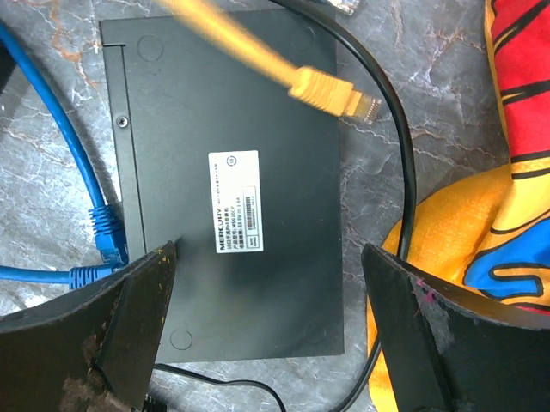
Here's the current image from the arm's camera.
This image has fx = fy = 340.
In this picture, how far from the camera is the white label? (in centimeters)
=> Its depth is about 15 cm.
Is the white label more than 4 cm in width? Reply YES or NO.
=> NO
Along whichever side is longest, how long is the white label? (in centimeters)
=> 4 cm, roughly.
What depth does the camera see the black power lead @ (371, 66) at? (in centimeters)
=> The camera is 14 cm from the black power lead @ (371, 66).
